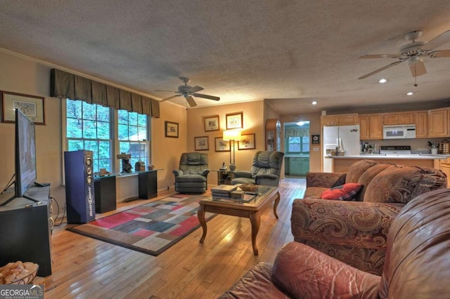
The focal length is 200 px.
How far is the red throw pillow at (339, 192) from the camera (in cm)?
190.7
